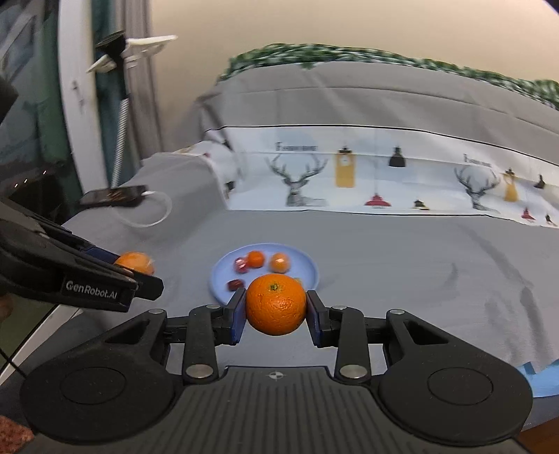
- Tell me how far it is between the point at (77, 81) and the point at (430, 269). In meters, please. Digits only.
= 1.463
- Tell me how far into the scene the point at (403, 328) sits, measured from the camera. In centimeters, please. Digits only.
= 7.7
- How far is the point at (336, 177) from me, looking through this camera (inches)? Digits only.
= 31.3
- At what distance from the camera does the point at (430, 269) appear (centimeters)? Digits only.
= 48.3
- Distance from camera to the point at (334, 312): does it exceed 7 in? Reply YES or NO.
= NO.
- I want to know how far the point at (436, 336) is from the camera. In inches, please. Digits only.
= 2.8
